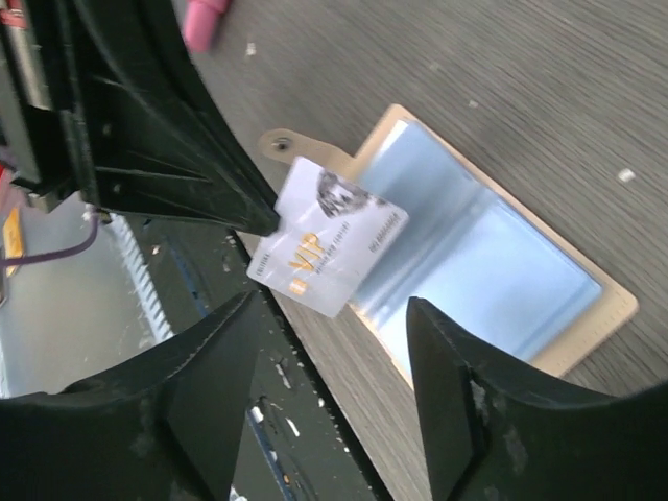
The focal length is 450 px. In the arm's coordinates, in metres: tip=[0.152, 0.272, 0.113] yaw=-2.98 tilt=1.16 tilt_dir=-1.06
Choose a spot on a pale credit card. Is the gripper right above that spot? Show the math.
Pale credit card: pixel (314, 260)
Where the gripper would land: (456, 310)
Offset right in the image ≈ -0.046 m
Offset up in the image ≈ 0.024 m
Image right, in the arm's axes = (cos(yaw), sin(yaw)) = (cos(-2.98), sin(-2.98)) = (-0.987, -0.161)
Image up, in the arm's axes = (-sin(yaw), cos(yaw)) = (0.161, -0.987)
Move = offset right × image right + offset up × image up = -0.046 × (-0.987, -0.161) + 0.024 × (0.161, -0.987) = (0.049, -0.016) m
Target = tip + move = (0.152, 0.272) + (0.049, -0.016) = (0.201, 0.256) m
Distance to move = √(0.049² + (-0.016)²) = 0.052 m
Lined up (within 0.02 m)? 0.052 ≥ 0.02, so no
